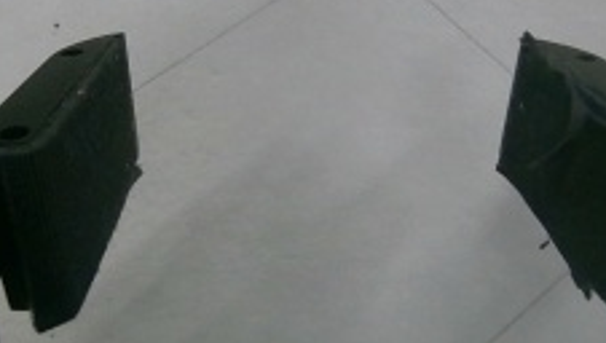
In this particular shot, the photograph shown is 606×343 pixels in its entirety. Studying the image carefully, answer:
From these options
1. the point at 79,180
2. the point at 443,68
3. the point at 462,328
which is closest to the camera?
the point at 79,180

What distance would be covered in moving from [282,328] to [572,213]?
0.190 feet

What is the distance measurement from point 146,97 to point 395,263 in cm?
7.0

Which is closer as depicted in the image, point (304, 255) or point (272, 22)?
point (304, 255)

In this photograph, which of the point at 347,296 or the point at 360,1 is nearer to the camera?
the point at 347,296

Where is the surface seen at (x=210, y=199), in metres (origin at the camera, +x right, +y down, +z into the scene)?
(-0.021, 0.006, 0.129)

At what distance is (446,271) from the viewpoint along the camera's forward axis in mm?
121

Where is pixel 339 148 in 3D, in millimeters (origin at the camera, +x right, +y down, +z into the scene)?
(8, -5, 132)

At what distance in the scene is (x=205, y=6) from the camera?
0.15 m

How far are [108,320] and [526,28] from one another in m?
0.12

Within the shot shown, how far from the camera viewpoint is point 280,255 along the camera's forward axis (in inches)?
4.86

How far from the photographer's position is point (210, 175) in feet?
0.43

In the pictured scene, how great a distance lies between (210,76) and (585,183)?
87 mm

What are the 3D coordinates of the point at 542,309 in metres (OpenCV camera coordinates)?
(0.047, 0.027, 0.117)

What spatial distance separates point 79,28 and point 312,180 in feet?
0.24

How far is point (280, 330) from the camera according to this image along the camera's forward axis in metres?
0.12

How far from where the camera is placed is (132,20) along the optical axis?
148 millimetres

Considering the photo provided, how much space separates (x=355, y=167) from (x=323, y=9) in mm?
45

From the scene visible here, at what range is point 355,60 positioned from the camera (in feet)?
0.46

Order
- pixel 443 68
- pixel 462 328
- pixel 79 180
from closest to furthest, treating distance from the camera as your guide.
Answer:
pixel 79 180, pixel 462 328, pixel 443 68

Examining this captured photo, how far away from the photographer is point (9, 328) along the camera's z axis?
4.70 inches

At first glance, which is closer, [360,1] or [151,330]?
[151,330]

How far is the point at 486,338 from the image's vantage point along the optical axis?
0.379 ft
